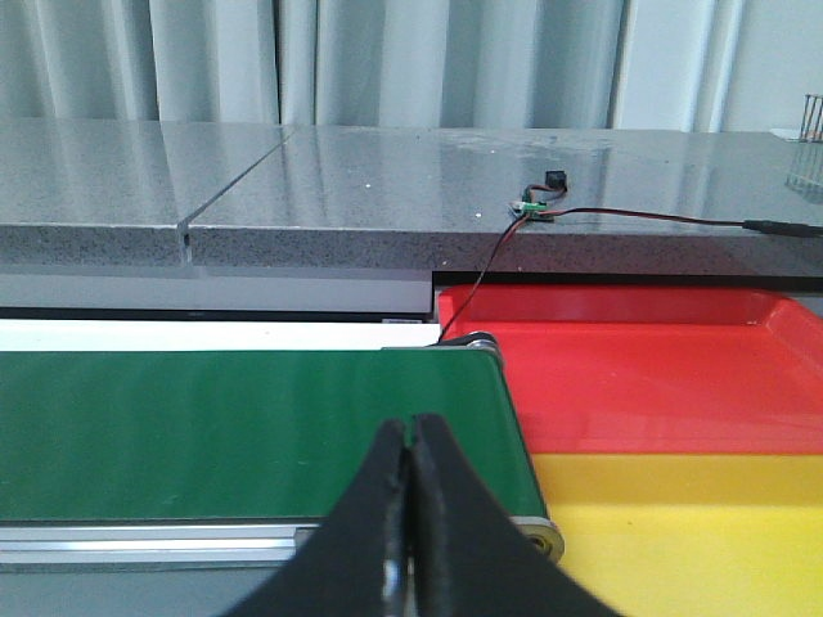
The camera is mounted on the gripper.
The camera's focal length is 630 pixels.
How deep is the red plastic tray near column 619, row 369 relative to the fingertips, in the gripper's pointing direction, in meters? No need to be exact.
0.37m from the fingertips.
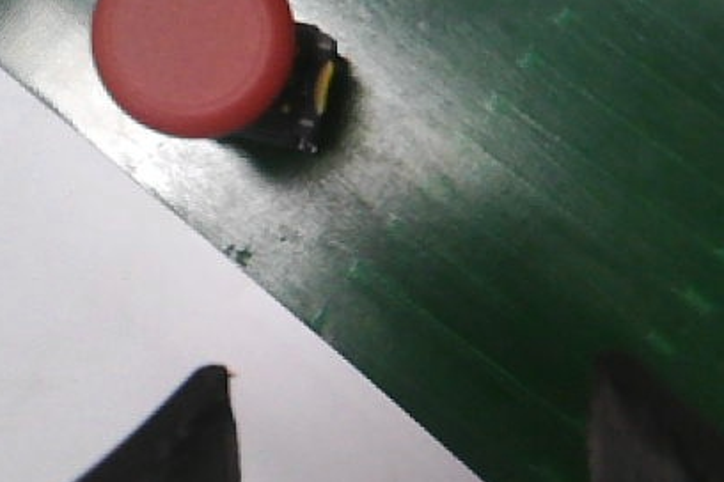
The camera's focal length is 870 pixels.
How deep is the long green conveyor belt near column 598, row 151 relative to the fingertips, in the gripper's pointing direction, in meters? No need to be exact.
0.12m from the fingertips.
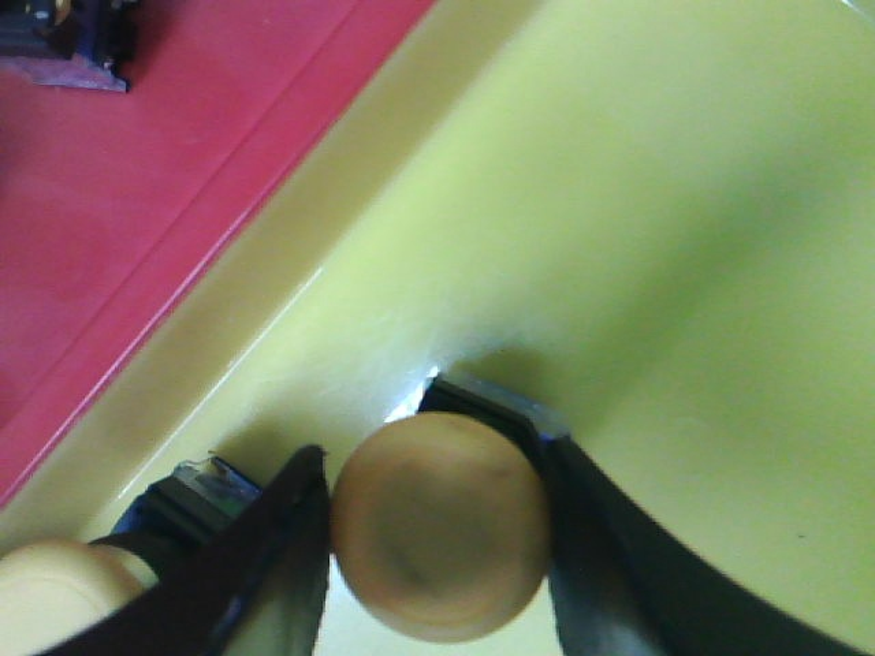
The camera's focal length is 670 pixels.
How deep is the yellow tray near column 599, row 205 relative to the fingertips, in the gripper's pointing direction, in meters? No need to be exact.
0.08m from the fingertips.
